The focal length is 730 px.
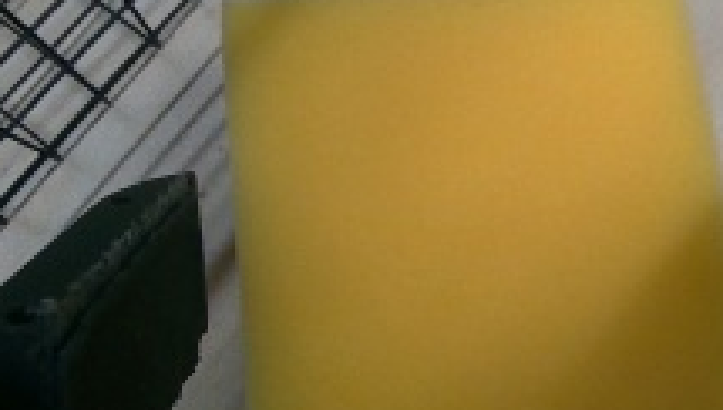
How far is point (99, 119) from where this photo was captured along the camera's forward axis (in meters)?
0.136

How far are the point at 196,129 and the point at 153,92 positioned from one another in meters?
0.011

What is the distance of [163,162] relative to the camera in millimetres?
134

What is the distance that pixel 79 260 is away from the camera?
74 millimetres

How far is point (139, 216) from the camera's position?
83 millimetres

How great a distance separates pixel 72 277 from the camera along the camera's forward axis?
0.233 ft

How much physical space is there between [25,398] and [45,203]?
0.076 m

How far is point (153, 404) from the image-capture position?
0.267 feet

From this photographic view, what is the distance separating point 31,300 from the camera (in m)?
0.067

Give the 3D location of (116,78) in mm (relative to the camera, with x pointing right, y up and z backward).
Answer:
(-43, 23, -133)

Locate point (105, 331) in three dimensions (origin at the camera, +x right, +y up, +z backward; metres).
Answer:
(-0.024, -0.012, -0.071)

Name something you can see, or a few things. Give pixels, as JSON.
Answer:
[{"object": "sponge", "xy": [489, 99]}]

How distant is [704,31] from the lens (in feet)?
0.442
